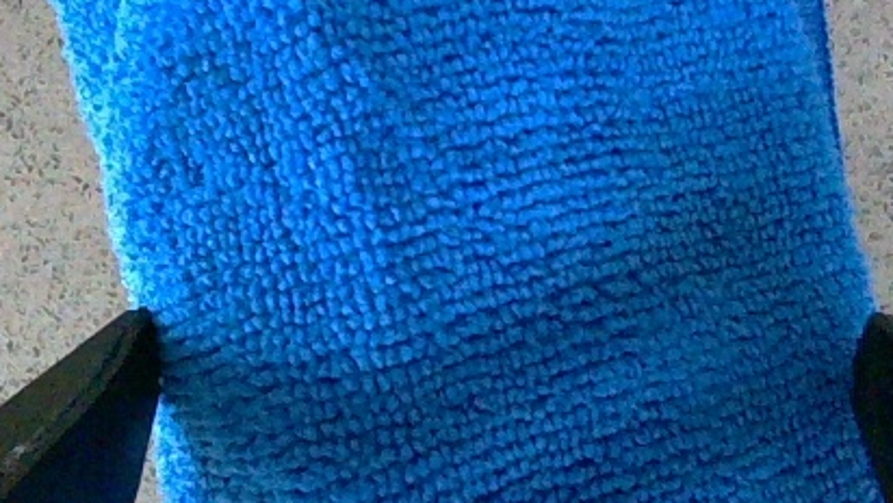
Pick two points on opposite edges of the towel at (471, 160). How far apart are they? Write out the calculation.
Physical size ≈ 9.0 cm
Endpoints: (111, 236), (824, 86)
Size in the image = √((824 − 111)² + (236 − 86)²) = 729 px
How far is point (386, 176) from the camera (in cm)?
9.0
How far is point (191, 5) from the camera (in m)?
0.091
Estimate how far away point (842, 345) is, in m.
0.104
